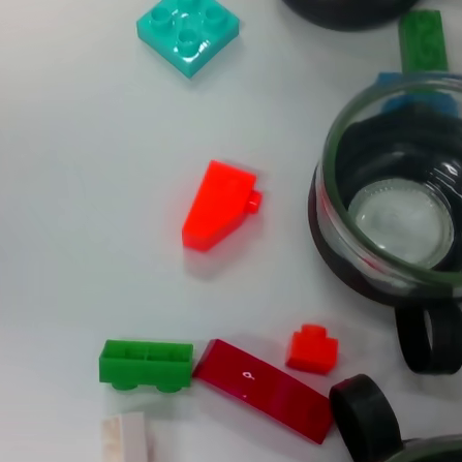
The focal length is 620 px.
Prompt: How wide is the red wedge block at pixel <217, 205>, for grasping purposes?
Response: About 0.8 in.

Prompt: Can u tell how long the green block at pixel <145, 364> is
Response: About 1.2 in.

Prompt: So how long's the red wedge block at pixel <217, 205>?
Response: About 1.3 in.

